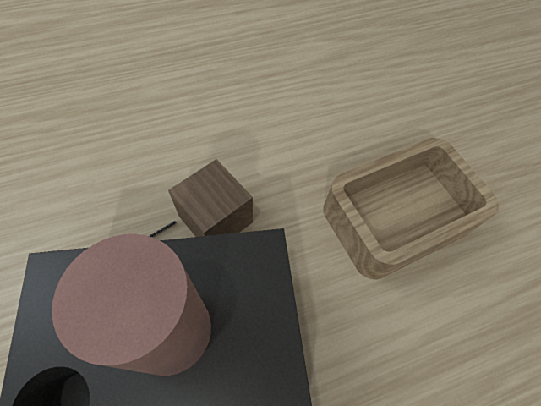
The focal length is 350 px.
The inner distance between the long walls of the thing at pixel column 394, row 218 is 57 millimetres.
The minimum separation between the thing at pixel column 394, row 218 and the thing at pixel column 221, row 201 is 56 millimetres.
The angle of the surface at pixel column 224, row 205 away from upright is 90°.
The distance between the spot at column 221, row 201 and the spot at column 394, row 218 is 133 millimetres.
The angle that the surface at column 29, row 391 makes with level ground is 90°.
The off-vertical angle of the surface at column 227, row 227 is 0°.
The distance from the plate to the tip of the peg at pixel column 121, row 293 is 68 millimetres.
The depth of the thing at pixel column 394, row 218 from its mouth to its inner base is 26 millimetres.
